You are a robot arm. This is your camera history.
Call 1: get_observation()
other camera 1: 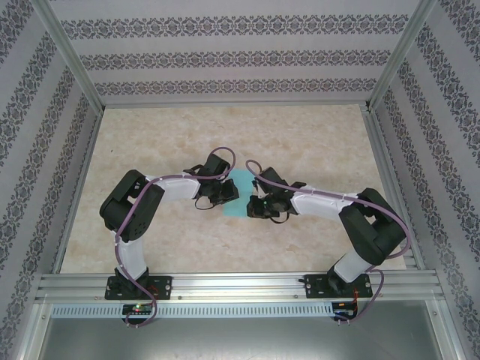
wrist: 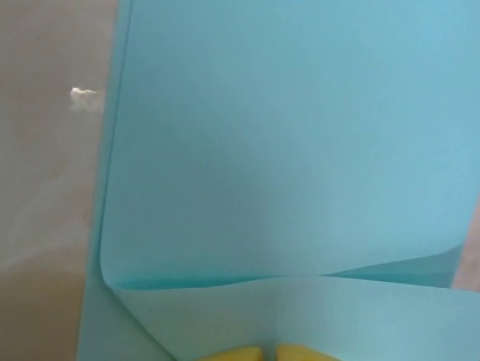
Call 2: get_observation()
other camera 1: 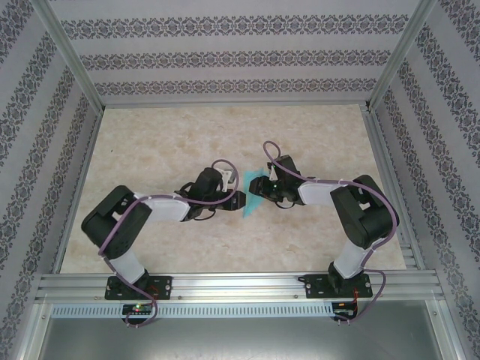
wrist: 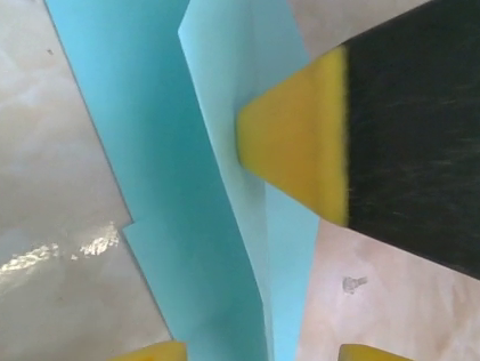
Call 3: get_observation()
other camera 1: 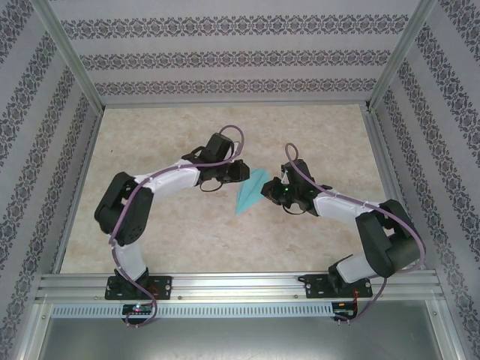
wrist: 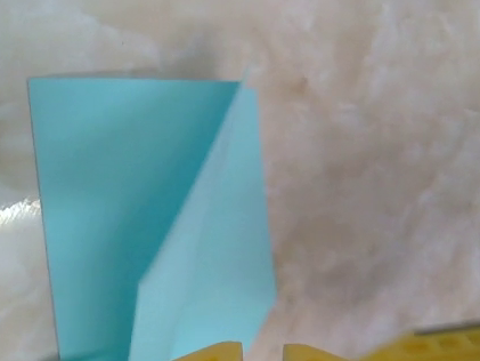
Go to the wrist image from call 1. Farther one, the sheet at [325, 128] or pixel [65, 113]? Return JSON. {"answer": "sheet at [325, 128]"}
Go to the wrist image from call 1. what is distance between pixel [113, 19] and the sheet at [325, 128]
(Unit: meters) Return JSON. {"answer_m": 0.043}
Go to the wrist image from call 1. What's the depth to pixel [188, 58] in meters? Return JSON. {"answer_m": 0.069}
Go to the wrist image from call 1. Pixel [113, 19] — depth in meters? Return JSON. {"answer_m": 0.063}
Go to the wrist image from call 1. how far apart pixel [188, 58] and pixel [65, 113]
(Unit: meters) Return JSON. {"answer_m": 0.020}
